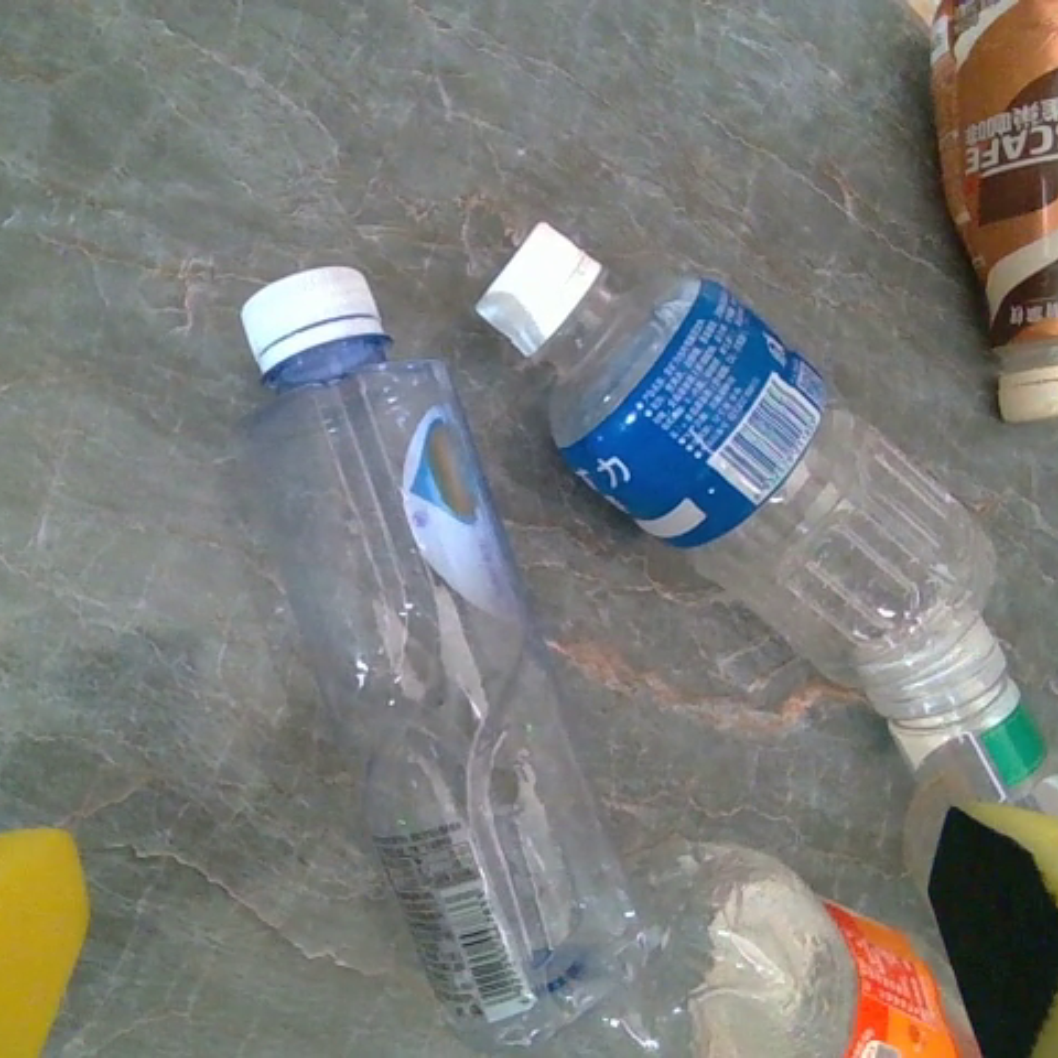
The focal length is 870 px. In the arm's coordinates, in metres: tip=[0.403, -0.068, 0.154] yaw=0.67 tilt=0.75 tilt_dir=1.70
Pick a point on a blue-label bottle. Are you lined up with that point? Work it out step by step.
Blue-label bottle: pixel (726, 439)
Spot straight below the gripper: (275, 756)
Error right in the image ≈ 0.098 m
Error up in the image ≈ 0.077 m
Image right, in the arm's axes = (cos(yaw), sin(yaw)) = (cos(0.67), sin(0.67)) = (0.784, 0.621)
Image up, in the arm's axes = (-sin(yaw), cos(yaw)) = (-0.621, 0.784)
Move = error right × image right + error up × image up = 0.098 × (0.784, 0.621) + 0.077 × (-0.621, 0.784) = (0.029, 0.121) m
Goal = tip + move = (0.403, -0.068) + (0.029, 0.121) = (0.432, 0.053) m
Distance to move = √(0.029² + 0.121²) = 0.124 m
Lined up (within 0.02 m)? 0.124 ≥ 0.02, so no
